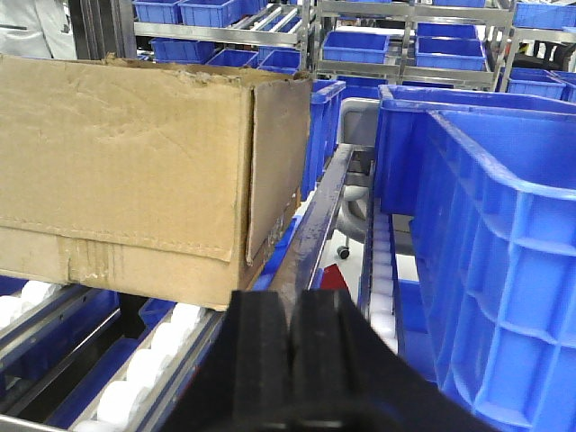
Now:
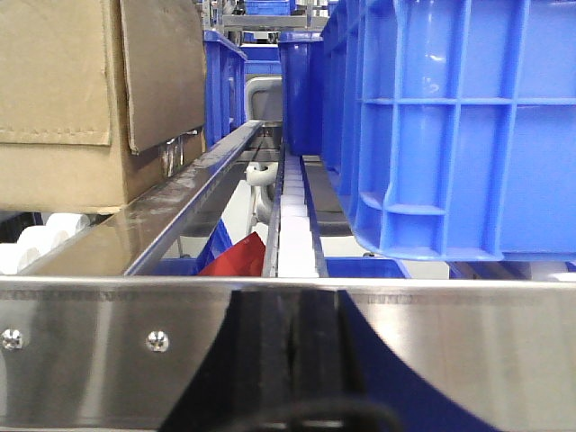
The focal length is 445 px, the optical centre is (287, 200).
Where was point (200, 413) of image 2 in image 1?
on the gripper
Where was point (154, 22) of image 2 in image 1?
[277, 134]
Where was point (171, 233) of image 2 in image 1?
hidden
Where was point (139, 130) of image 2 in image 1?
[254, 243]
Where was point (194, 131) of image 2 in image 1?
[293, 195]
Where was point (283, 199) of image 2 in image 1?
[372, 306]
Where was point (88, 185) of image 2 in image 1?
[207, 288]
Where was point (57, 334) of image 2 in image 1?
out of view
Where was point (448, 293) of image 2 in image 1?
out of view
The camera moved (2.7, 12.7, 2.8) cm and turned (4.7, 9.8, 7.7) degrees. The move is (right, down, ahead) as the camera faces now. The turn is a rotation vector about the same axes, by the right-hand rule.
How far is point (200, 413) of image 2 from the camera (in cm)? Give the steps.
Match in image 1: it moves with the camera, so can't triangulate
Depth by eye ≈ 7.0 cm
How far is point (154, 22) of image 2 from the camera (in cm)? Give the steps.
Match in image 1: (277, 134)
Lens distortion: small
Without the rotation = (277, 134) rotated by (-4.7, -9.8, -7.7) degrees = (194, 177)
Parallax in y = 177 - 22 = 155 px
Pixels from centre = 177 - 200 = -23 px
Depth = (focal length × move down - pixels from centre × move ahead) / parallax = (445 × 12.7 - (-23) × 2.8) / 155 = (5651.5 - (-64.4)) / 155 = 5715.9 / 155 = 36.9 cm
